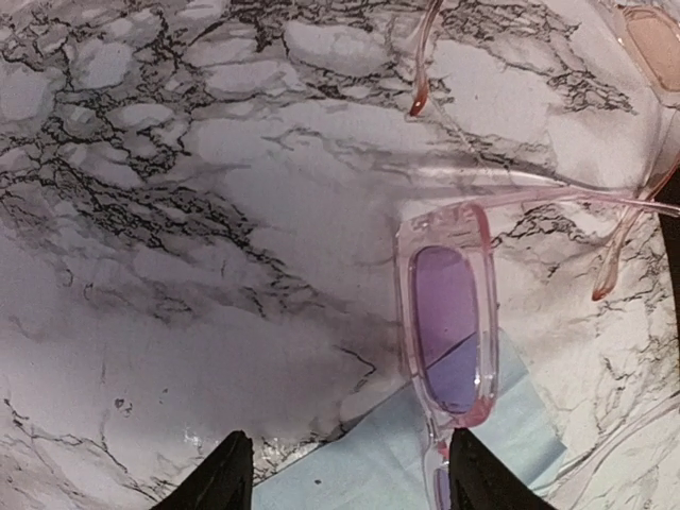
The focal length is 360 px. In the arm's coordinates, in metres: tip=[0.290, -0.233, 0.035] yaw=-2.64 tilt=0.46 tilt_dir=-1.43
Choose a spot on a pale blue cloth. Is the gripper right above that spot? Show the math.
Pale blue cloth: at (369, 470)
Going straight down, the gripper lands at: (337, 413)
Gap right in the image: about 0.011 m
Gap up in the image: about -0.026 m
Image right, in the arm's axes = (cos(yaw), sin(yaw)) = (cos(-2.64), sin(-2.64)) = (-0.877, -0.481)
Image up, in the arm's axes = (-sin(yaw), cos(yaw)) = (0.481, -0.877)
Move = gap right * image right + gap up * image up = 0.011 * (-0.877, -0.481) + (-0.026) * (0.481, -0.877) = (-0.022, 0.018) m
Target = tip + move = (0.290, -0.233) + (-0.022, 0.018) = (0.268, -0.215) m
Distance to move = sqrt((-0.022)^2 + 0.018^2) = 0.028 m
Lined up (within 0.02 m)? 0.028 >= 0.02, so no
